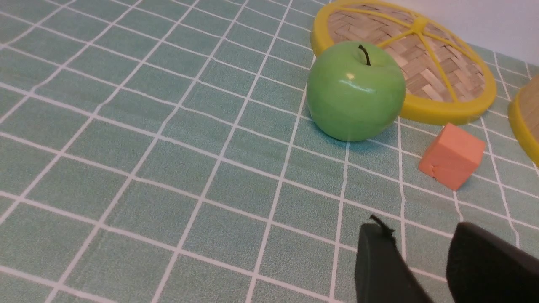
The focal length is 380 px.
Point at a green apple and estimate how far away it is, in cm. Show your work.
Pixel: (356, 82)
Endpoints: (356, 41), (356, 141)
Span in the image = 141 − 41 = 100 px
Physical span ≈ 8.0 cm
Distance = focal length × physical span ÷ span in the image = 380 × 8.0 ÷ 100 = 30.4 cm
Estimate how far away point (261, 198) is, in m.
0.265
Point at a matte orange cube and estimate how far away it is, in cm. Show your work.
Pixel: (449, 162)
Endpoints: (438, 181), (468, 132)
Span in the image = √((468 − 438)² + (181 − 132)²) = 57 px
Physical span ≈ 4.8 cm
Distance = focal length × physical span ÷ span in the image = 380 × 4.8 ÷ 57 = 32.0 cm
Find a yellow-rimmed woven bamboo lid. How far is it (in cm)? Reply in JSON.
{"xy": [448, 75], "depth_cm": 40.3}
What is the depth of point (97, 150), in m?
0.259
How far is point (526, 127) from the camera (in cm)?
39.6
